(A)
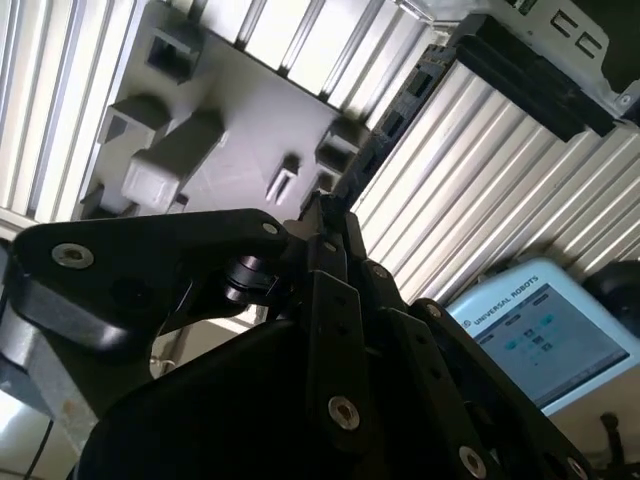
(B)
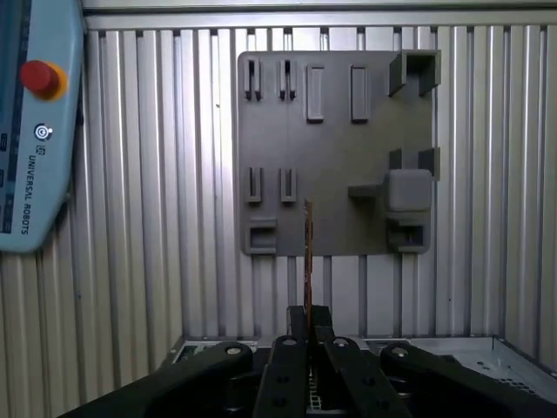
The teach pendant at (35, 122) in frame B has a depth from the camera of 13.2 inches.
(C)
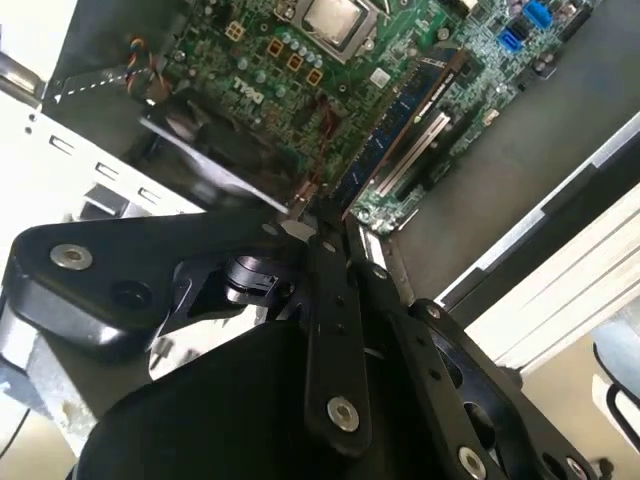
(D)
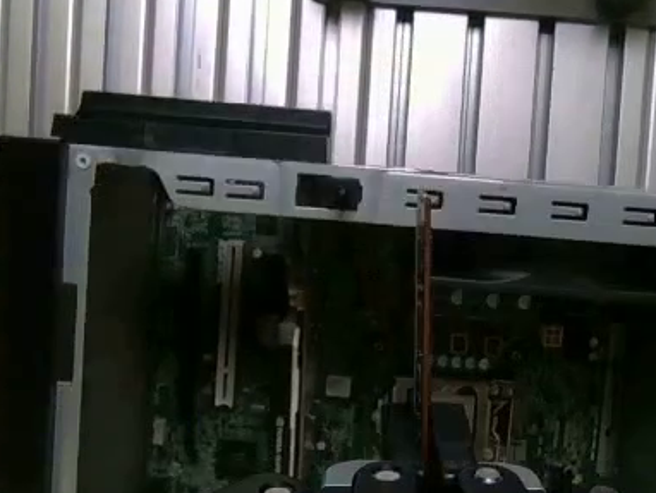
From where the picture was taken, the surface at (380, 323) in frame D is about 14.5 inches away.
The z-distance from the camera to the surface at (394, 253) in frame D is 14.3 inches.
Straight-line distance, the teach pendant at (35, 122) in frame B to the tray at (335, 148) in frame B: 11.9 inches.
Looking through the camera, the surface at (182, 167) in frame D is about 8.1 inches away.
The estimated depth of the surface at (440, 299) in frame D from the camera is 14.2 inches.
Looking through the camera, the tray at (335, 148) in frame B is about 14.4 inches away.
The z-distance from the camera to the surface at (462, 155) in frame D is 14.6 inches.
